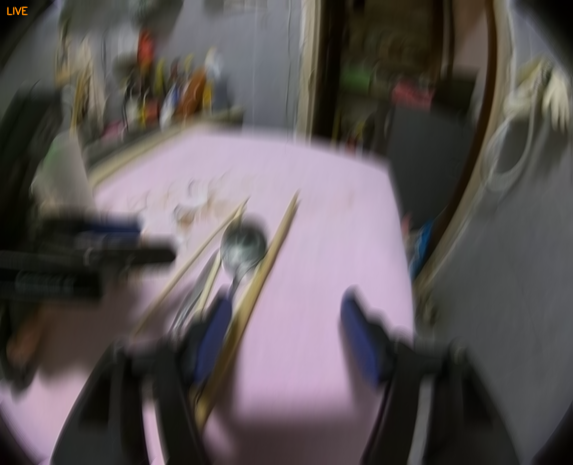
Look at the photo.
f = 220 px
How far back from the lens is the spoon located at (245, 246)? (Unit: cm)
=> about 17.2 cm
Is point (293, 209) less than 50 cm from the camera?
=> yes
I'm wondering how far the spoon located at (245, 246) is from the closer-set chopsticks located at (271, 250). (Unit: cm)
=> about 2.3 cm
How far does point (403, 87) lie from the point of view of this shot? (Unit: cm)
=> about 119.0 cm
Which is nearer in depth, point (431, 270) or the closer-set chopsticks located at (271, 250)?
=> the closer-set chopsticks located at (271, 250)
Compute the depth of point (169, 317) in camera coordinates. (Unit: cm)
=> about 13.9 cm
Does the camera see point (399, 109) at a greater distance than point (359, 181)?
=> yes
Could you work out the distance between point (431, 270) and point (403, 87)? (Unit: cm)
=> about 135.0 cm
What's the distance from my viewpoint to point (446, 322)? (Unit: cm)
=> about 73.5 cm
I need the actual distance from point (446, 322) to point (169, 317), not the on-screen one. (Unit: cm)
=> about 105.4 cm
